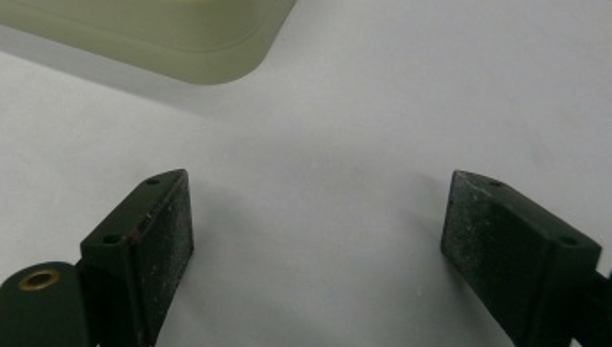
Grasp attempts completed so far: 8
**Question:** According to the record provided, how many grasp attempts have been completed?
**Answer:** 8 grasp attempts.

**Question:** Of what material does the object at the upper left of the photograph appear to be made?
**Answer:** It appears to be made of smooth, matte plastic.

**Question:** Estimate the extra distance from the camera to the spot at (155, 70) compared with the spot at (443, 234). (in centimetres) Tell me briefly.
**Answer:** Roughly 2.5 centimetres farther from the camera.

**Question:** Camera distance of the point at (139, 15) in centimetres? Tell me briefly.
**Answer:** 11.3 centimetres, roughly.

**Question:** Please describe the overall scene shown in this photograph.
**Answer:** The two dark jaws of a gripper extend into the view from the lower left and lower right, with an empty gap between them. Beneath them is a plain, pale grey surface. Part of a pale green object with a rounded corner is visible at the upper left.

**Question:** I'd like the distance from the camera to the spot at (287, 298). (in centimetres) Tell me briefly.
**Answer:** Maybe 9.8 centimetres.

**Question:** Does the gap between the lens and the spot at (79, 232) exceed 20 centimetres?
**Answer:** no

